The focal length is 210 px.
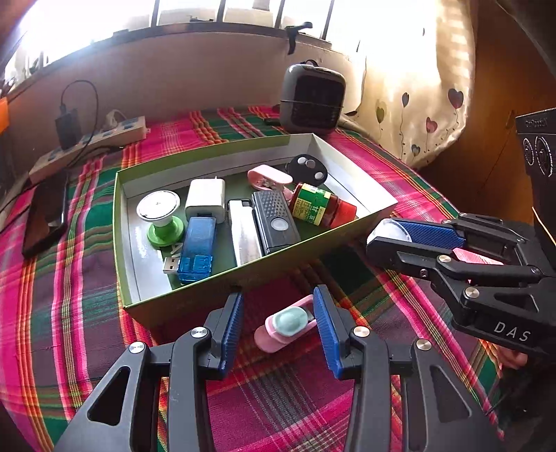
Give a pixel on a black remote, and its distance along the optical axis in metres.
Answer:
(274, 220), 0.158 metres

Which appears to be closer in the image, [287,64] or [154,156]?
[154,156]

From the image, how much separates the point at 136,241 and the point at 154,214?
1.67 inches

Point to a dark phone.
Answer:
[44, 215]

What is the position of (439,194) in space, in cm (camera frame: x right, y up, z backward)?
(30.5, 7.8, -31.5)

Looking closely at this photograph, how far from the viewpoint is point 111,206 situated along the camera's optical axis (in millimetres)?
172

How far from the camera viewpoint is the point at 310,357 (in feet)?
0.387

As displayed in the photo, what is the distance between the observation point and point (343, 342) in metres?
0.071

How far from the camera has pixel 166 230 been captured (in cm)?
15.0

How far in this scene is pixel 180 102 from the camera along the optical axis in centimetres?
36.2

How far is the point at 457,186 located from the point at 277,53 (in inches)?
32.08

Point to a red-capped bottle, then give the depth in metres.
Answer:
(321, 204), 0.173 metres

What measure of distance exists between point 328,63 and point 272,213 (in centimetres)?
54.6

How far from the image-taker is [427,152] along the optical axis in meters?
0.482

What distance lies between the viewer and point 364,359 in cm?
6.1

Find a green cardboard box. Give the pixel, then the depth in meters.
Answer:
(243, 275), 0.121 meters

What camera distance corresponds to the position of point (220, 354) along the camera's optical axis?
0.227 feet

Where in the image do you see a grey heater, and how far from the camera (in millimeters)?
[311, 100], 312 millimeters

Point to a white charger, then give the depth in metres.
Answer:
[205, 200], 0.164 metres

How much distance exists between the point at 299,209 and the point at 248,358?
0.121 m

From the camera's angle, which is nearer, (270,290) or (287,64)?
(270,290)

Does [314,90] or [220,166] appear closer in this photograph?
[220,166]

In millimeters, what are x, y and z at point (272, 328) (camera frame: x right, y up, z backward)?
(-3, -46, -102)
